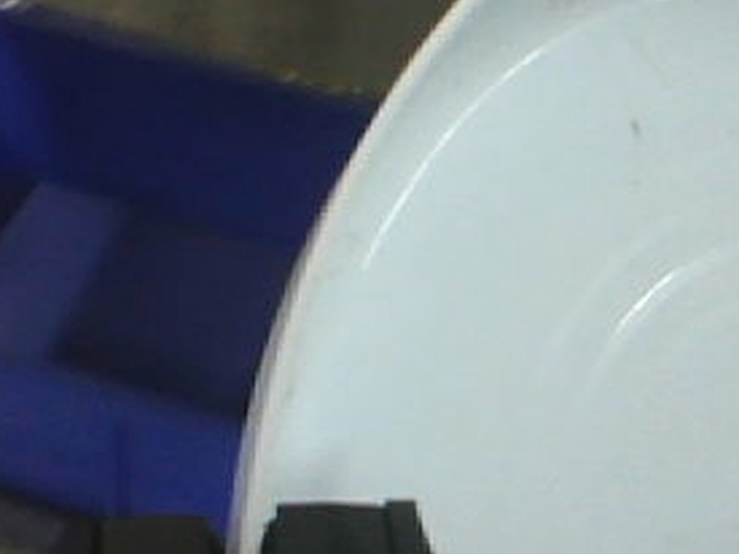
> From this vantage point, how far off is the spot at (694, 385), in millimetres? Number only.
169
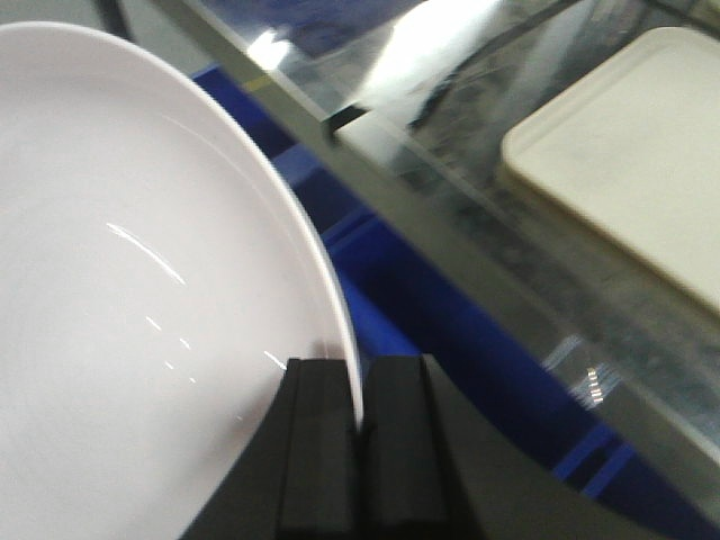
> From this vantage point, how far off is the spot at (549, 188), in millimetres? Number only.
425
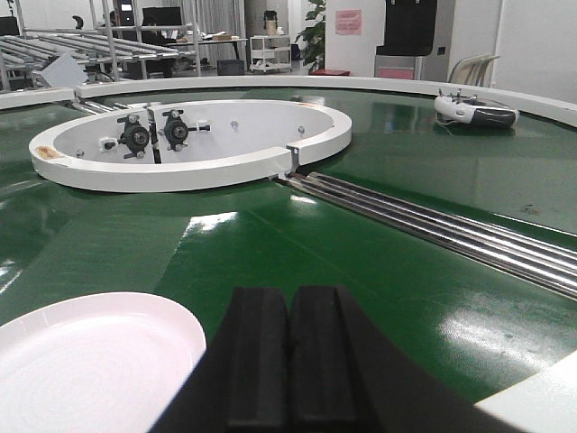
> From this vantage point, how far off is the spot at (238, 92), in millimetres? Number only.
1603
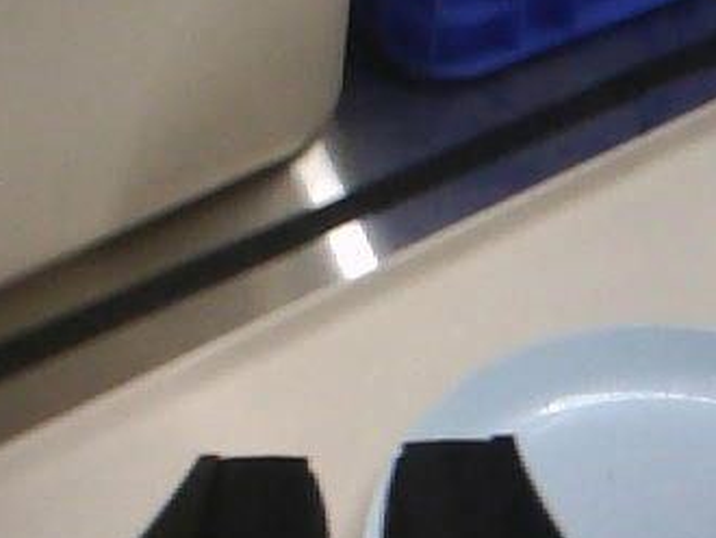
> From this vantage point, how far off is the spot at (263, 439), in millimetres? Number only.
338
